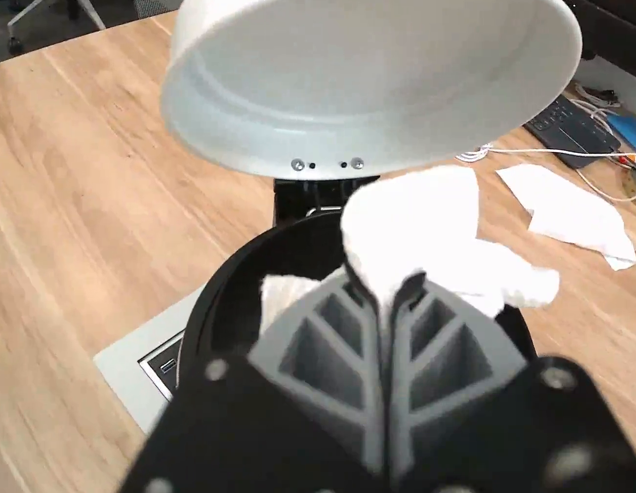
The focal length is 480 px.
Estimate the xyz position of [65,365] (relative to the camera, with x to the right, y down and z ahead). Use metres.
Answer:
(-0.221, 0.107, 0.433)

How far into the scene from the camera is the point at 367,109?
268 mm

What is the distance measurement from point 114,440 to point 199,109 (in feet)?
1.03

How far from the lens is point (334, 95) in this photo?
25.2 centimetres

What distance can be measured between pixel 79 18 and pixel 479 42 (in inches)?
92.05

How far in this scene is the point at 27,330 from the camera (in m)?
0.45

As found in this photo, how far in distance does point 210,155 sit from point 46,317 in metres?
0.33

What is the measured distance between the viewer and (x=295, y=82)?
0.23 m

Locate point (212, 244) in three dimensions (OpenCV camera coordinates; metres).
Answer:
(-0.115, 0.000, 0.534)

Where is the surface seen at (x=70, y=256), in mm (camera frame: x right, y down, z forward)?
(-253, 14, 500)

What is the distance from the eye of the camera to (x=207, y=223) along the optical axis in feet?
1.81

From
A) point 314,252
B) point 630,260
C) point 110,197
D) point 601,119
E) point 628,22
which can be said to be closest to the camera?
point 314,252

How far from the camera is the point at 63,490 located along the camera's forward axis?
0.37 m

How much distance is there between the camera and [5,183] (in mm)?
538

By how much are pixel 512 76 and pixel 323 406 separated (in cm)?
19.1

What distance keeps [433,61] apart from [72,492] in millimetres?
406

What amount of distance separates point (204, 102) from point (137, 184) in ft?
1.30

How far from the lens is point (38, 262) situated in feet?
1.60

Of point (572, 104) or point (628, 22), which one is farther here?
point (572, 104)

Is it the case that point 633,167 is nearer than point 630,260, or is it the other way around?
point 630,260

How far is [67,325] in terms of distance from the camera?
45.6 centimetres

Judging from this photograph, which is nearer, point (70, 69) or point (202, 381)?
point (202, 381)

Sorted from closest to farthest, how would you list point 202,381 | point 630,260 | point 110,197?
1. point 202,381
2. point 110,197
3. point 630,260
